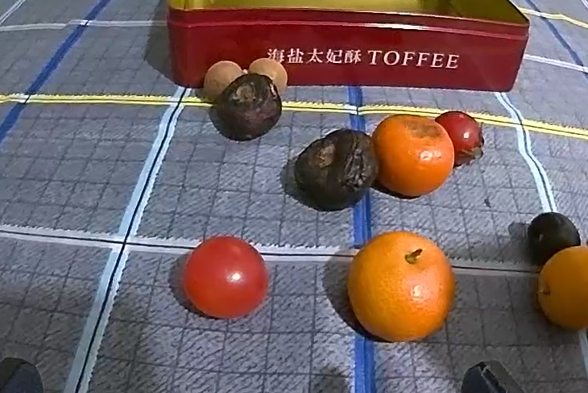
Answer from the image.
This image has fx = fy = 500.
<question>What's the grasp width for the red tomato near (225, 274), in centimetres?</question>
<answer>3.2 centimetres</answer>
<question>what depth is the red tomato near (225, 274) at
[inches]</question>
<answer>6.8 inches</answer>
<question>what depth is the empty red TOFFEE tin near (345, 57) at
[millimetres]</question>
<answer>284 millimetres</answer>
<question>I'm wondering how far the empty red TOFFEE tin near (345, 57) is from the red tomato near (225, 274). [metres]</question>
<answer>0.173 metres</answer>
